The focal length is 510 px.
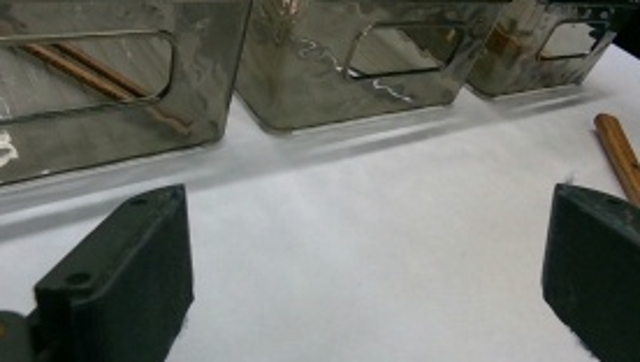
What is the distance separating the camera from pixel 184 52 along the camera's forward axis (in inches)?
7.61

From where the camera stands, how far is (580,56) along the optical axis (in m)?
0.399

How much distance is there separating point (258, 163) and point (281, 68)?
46 millimetres

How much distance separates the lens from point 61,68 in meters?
0.243

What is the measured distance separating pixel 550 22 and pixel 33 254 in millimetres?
330

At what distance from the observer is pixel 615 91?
45.0 centimetres

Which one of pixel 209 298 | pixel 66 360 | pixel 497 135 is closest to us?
pixel 66 360

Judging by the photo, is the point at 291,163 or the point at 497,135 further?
the point at 497,135

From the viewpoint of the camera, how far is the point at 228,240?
20.1 centimetres

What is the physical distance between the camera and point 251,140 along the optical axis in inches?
9.98

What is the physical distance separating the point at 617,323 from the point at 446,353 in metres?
0.117

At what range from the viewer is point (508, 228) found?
10.15 inches

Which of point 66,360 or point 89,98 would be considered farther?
point 89,98

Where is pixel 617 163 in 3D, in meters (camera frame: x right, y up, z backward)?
(0.199, 0.012, -0.331)

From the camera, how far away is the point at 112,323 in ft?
0.214

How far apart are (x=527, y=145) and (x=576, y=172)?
0.035 metres

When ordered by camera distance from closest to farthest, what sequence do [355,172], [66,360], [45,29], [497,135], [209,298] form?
1. [66,360]
2. [45,29]
3. [209,298]
4. [355,172]
5. [497,135]

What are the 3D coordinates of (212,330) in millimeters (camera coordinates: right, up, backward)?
(-36, -50, -170)

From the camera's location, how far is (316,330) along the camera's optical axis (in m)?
0.181

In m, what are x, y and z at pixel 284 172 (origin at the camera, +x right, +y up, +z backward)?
(-0.017, 0.004, -0.241)

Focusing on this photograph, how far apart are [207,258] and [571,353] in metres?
0.153

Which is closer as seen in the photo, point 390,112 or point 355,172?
point 355,172

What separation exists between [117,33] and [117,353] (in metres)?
0.134
